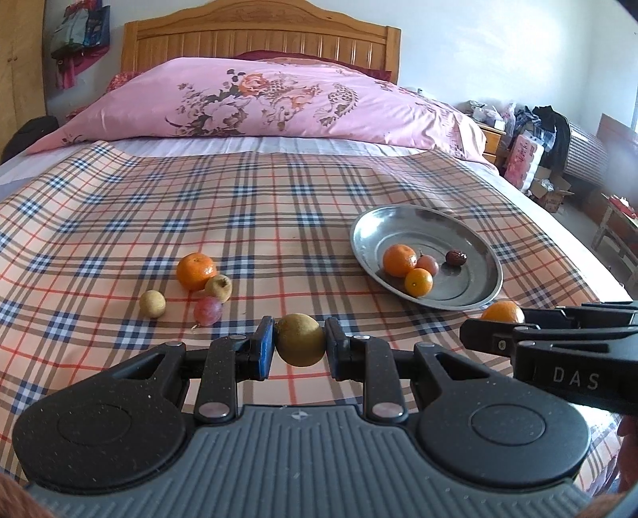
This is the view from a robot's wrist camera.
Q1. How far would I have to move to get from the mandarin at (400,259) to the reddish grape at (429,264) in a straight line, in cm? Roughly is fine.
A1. 4cm

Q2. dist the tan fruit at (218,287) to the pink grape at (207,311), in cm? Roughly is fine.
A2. 3cm

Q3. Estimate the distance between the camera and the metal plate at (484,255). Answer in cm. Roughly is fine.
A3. 36cm

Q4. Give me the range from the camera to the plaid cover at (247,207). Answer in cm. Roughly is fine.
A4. 45cm

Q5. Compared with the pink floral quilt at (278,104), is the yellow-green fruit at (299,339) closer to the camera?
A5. yes

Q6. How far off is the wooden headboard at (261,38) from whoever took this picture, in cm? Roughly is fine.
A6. 157cm

